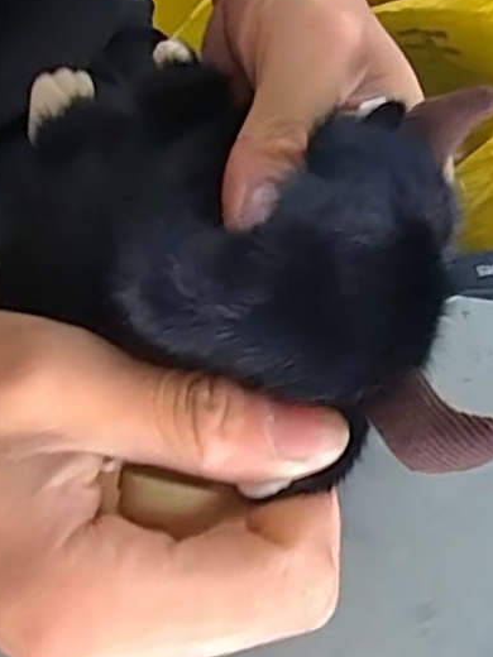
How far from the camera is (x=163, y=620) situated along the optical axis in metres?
0.161

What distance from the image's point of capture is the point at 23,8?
0.366 meters

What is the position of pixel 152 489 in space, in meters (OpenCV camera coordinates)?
(-0.020, 0.035, 0.185)

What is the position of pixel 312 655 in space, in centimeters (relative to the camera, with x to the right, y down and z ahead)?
(2.3, 11.1, 28.3)

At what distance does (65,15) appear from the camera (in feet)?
1.257

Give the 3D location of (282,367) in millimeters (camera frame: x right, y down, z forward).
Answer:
(8, 8, 169)

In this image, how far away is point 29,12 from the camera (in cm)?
36.9

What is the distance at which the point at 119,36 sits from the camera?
16.44 inches

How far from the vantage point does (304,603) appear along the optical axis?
164 mm

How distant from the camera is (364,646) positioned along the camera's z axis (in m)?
0.282

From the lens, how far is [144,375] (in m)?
0.176

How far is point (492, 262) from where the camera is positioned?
0.578 feet
